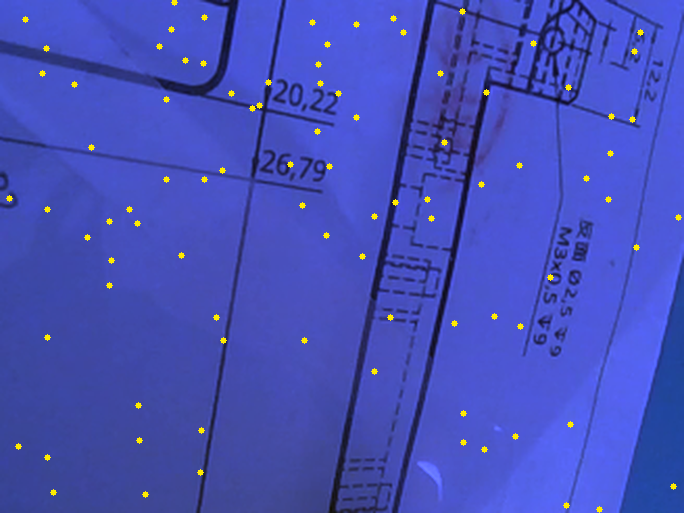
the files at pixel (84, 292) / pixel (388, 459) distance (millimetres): 37
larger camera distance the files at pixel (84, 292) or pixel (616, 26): pixel (616, 26)
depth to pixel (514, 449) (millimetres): 94
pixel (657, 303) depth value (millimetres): 103
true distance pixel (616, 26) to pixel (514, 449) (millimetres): 50
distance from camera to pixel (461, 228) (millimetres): 84
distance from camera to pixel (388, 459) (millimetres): 85
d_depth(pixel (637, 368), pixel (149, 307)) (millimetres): 35
